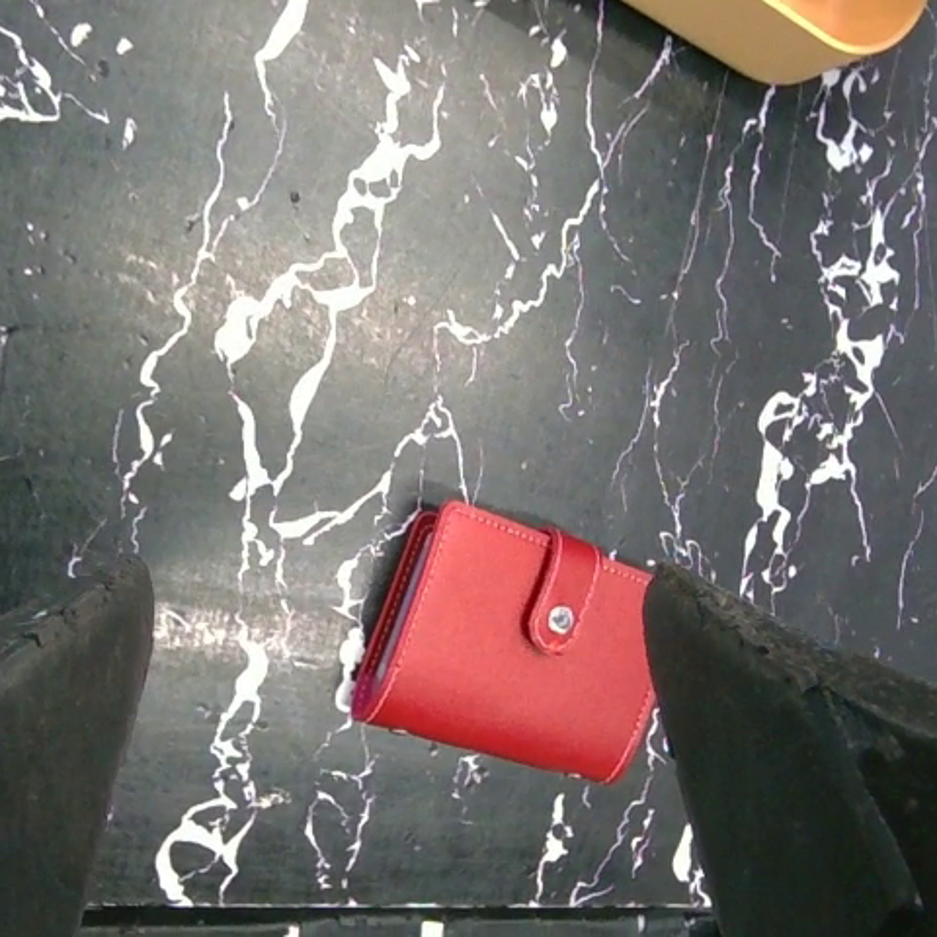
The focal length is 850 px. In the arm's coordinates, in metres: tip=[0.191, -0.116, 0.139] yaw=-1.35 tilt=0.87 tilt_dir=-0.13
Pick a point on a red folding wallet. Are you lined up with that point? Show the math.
Red folding wallet: pixel (500, 672)
Spot straight below the gripper: (250, 503)
Error right in the picture ≈ 0.078 m
Error up in the picture ≈ -0.058 m
Picture right, in the arm's axes = (cos(yaw), sin(yaw)) = (cos(-1.35), sin(-1.35)) = (0.219, -0.976)
Picture up, in the arm's axes = (-sin(yaw), cos(yaw)) = (0.976, 0.219)
Move = error right × picture right + error up × picture up = 0.078 × (0.219, -0.976) + (-0.058) × (0.976, 0.219) = (-0.040, -0.089) m
Goal = tip + move = (0.191, -0.116) + (-0.040, -0.089) = (0.151, -0.205) m
Distance to move = √((-0.040)² + (-0.089)²) = 0.098 m
Lined up (within 0.02 m)? 0.098 ≥ 0.02, so no
